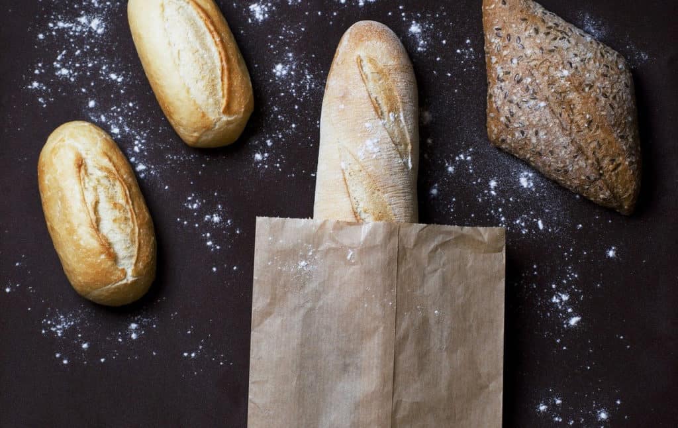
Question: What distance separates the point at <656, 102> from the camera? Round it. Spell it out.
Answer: sixty-eight centimetres

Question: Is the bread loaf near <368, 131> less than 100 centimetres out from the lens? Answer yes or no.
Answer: yes

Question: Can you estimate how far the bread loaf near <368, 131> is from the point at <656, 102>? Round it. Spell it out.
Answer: twenty-three centimetres

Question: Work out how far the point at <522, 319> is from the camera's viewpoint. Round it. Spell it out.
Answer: sixty-seven centimetres

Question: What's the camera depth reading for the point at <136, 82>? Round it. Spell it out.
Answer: sixty-nine centimetres

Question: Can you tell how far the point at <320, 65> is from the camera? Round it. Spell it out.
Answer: sixty-nine centimetres

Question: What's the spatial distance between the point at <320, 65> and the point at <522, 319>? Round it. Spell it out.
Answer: twenty-five centimetres

